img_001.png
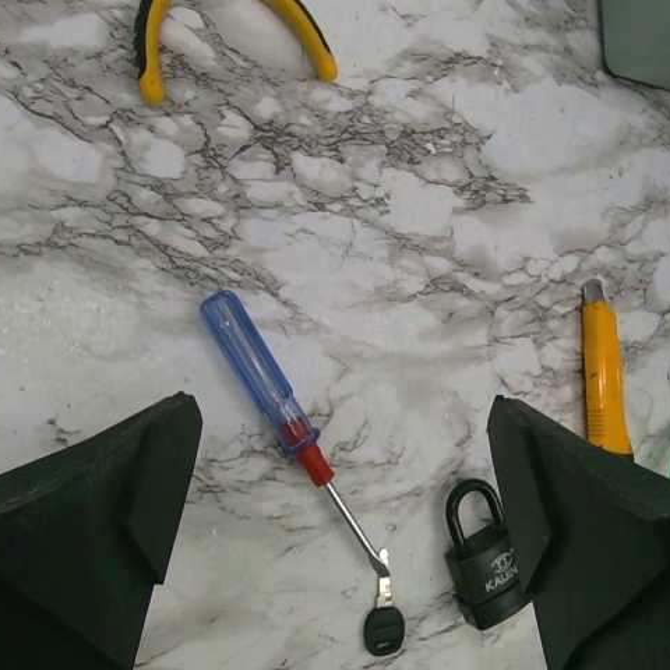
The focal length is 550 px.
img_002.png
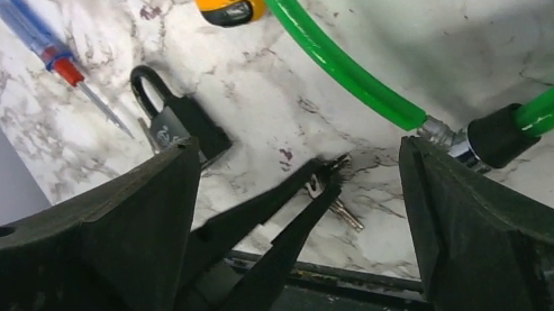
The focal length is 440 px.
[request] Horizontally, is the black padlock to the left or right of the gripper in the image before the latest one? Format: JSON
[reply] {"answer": "right"}
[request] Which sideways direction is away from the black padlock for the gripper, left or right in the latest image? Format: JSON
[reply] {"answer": "right"}
